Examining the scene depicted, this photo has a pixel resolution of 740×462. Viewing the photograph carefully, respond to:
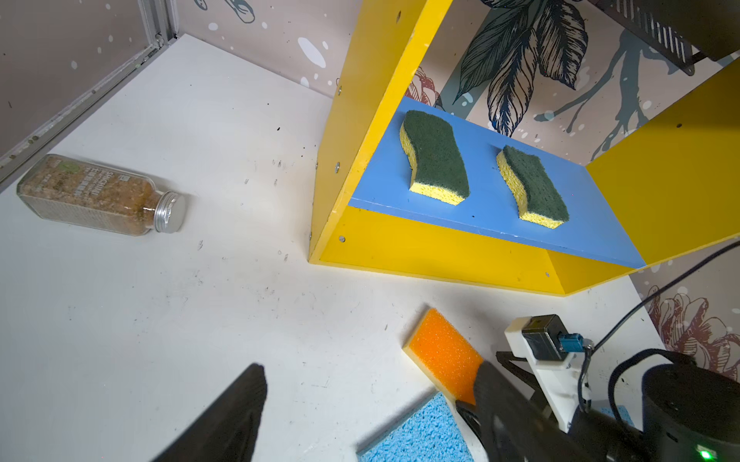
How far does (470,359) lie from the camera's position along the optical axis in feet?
1.149

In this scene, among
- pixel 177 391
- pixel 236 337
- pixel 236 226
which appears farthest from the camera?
pixel 236 226

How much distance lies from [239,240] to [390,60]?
26.9 centimetres

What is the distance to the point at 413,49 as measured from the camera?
14.4cm

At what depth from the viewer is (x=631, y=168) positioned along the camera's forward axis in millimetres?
446

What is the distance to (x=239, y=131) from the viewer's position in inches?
16.39

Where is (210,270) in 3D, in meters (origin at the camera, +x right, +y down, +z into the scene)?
(-0.183, 0.049, 0.301)

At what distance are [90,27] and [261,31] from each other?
0.249 meters

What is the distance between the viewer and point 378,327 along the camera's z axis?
1.129 feet

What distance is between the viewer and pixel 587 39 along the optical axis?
19.03 inches

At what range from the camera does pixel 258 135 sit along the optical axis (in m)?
0.428

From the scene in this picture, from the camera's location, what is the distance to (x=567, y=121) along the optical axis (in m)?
0.604

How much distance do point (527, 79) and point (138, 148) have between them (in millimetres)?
692

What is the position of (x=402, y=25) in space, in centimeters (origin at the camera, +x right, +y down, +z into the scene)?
(2.0, -11.1, 15.5)

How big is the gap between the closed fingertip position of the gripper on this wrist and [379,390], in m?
0.250

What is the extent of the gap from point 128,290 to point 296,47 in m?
0.482

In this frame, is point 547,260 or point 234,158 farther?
point 547,260

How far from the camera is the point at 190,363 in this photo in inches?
9.99

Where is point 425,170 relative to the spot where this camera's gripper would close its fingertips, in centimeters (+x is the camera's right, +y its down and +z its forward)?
(6.1, -10.5, 18.2)

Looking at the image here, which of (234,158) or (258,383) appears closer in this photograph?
(258,383)

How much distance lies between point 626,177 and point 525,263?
0.212 m

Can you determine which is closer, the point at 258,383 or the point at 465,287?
the point at 258,383

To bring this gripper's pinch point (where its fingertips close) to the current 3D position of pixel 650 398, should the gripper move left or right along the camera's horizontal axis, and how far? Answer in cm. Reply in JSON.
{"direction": "right", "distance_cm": 20.4}

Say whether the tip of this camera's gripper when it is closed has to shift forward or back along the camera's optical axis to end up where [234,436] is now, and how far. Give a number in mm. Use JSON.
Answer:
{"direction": "back", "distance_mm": 19}

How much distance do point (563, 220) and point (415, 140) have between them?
0.224 m

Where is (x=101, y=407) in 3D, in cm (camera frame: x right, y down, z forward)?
(-22.4, 14.4, 21.8)

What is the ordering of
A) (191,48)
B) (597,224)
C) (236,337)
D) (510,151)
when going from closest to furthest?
(236,337)
(510,151)
(597,224)
(191,48)
